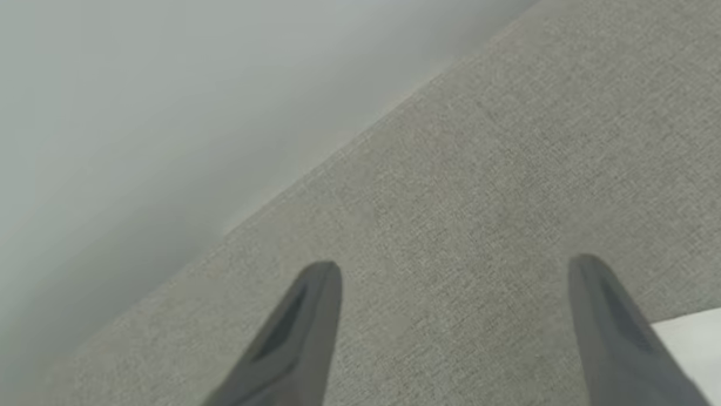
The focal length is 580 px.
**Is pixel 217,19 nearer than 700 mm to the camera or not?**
Yes.

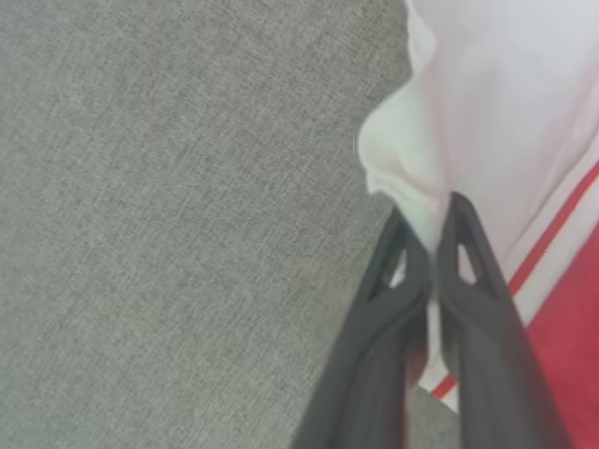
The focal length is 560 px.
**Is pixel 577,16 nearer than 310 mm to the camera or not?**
Yes.

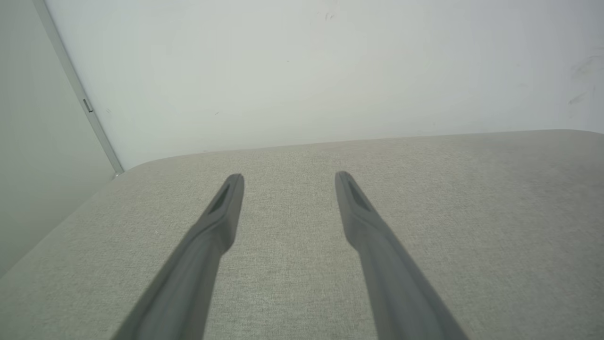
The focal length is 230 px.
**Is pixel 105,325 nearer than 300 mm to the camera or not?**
Yes.

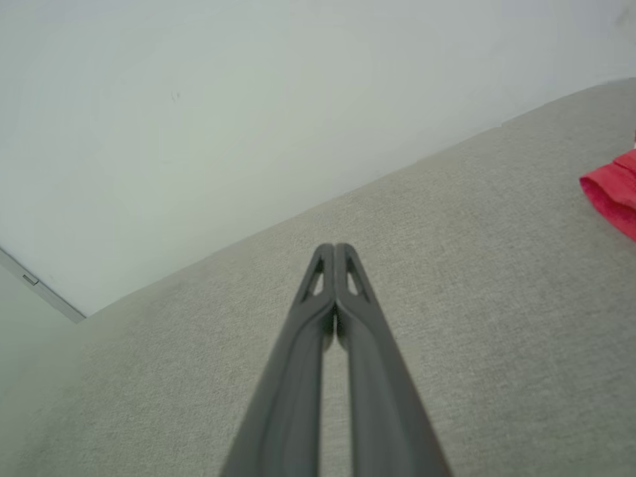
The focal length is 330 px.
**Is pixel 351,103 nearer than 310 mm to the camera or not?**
No.

